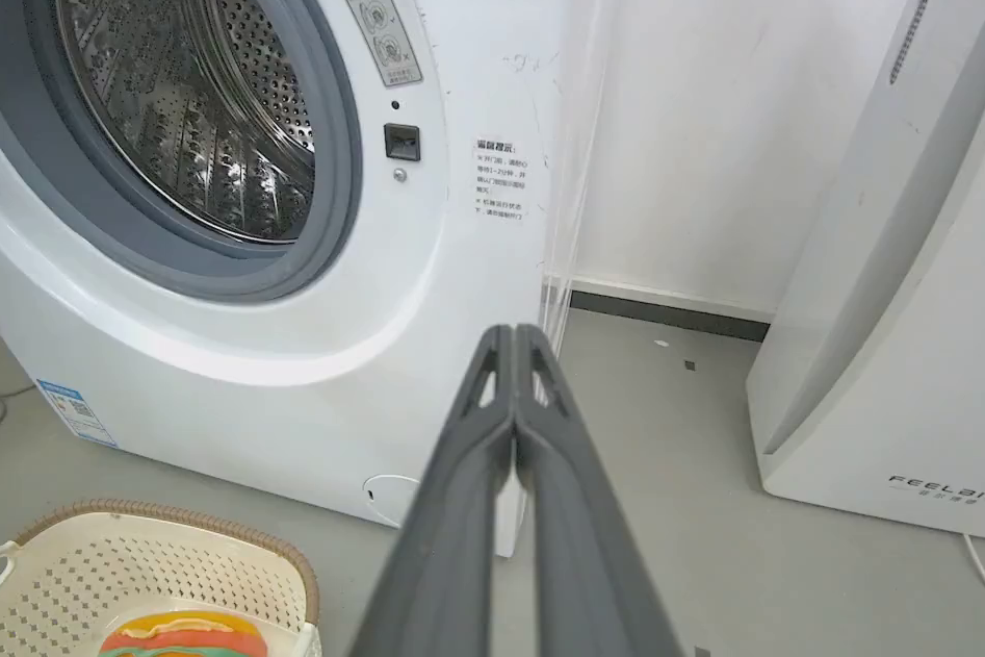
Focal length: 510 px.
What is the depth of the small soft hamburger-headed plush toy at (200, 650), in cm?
44.2
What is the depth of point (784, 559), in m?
0.615
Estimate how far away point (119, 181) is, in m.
0.495
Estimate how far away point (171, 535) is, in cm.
48.2
